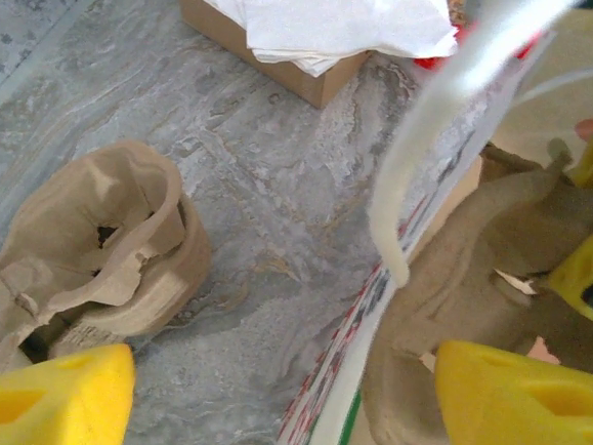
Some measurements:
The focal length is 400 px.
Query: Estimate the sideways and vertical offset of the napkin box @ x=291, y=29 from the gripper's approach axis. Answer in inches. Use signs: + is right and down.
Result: (0.3, -2.6)
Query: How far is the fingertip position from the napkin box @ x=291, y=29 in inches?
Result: 14.0
